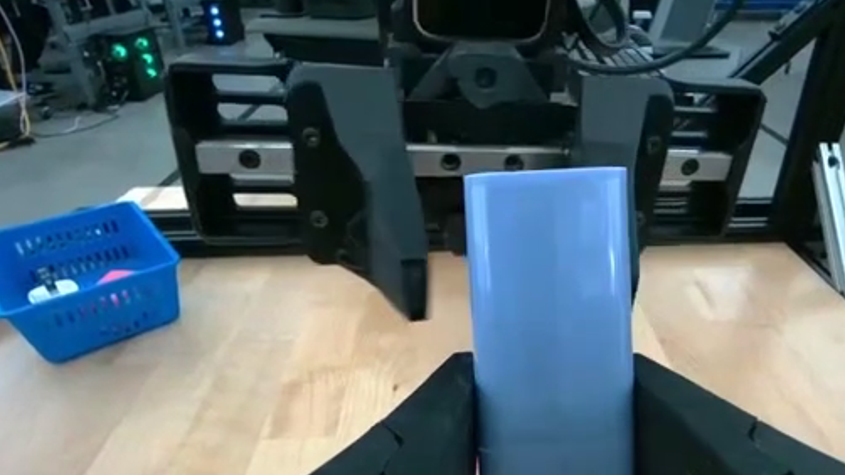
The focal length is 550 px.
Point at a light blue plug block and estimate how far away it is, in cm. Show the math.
Location: (546, 218)
Edges: (475, 337), (630, 331)
Size in pixels = √((630 - 475)² + (337 - 331)²) = 155 px
Real size ≈ 2.5 cm
Distance from the camera = focal length × real size / size in pixels = 550 × 2.5 / 155 = 8.9 cm
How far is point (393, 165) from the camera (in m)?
0.126
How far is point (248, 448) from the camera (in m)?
0.329
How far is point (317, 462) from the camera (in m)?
0.322
